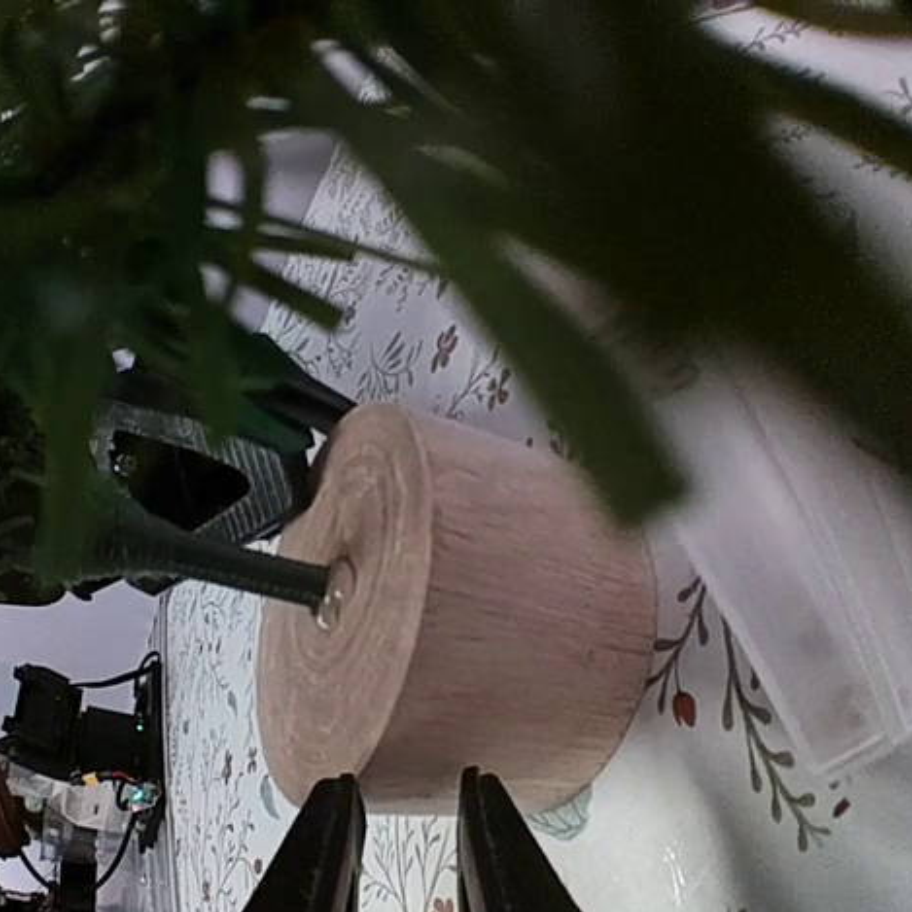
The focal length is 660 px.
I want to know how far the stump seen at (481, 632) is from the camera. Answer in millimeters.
97

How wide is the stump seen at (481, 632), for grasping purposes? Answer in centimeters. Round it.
6

